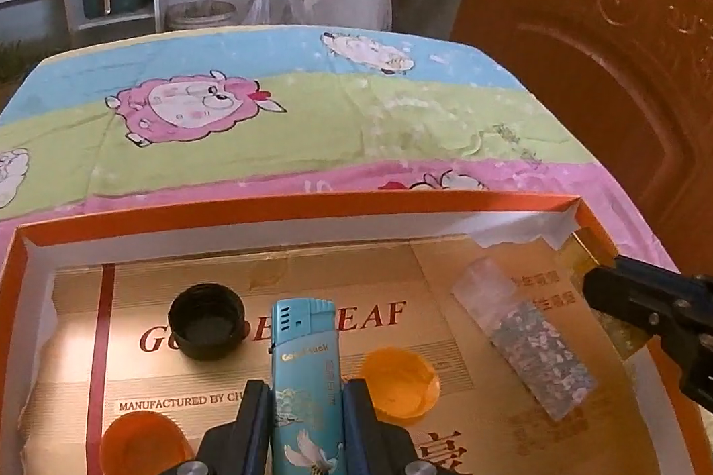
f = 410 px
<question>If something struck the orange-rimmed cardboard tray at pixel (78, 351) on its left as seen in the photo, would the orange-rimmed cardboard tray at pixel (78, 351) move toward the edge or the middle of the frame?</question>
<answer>the middle</answer>
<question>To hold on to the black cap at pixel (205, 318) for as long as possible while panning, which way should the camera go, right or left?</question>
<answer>left</answer>
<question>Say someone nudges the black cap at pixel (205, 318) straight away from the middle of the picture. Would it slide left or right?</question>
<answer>left</answer>
